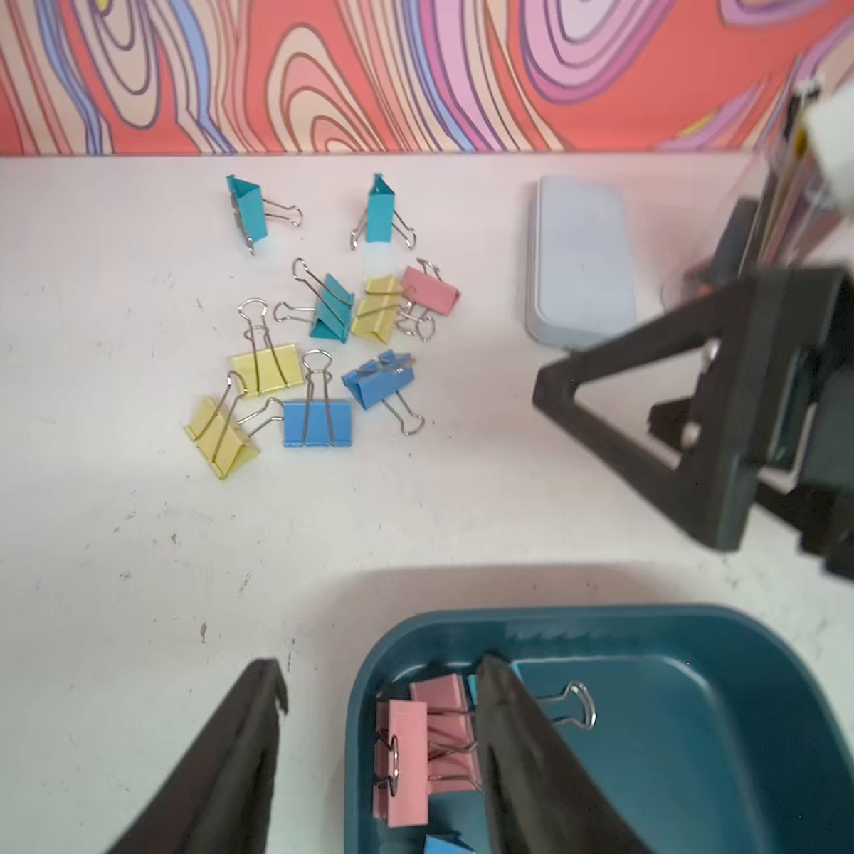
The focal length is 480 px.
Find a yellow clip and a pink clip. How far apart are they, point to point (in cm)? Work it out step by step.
Yellow clip: pixel (379, 309), depth ≈ 40.3 cm
Pink clip: pixel (426, 289), depth ≈ 42.7 cm
Gap in the image plane ≈ 4.8 cm
Depth gap = 42.7 − 40.3 = 2.4 cm
Straight-line distance = √(gap in the image plane² + depth gap²) = √(4.8² + 2.4²) = 5.4 cm
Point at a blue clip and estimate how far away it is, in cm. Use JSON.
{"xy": [379, 218], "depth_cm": 46.0}
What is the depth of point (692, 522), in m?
0.13
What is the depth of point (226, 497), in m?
0.34
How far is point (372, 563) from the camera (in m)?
0.32
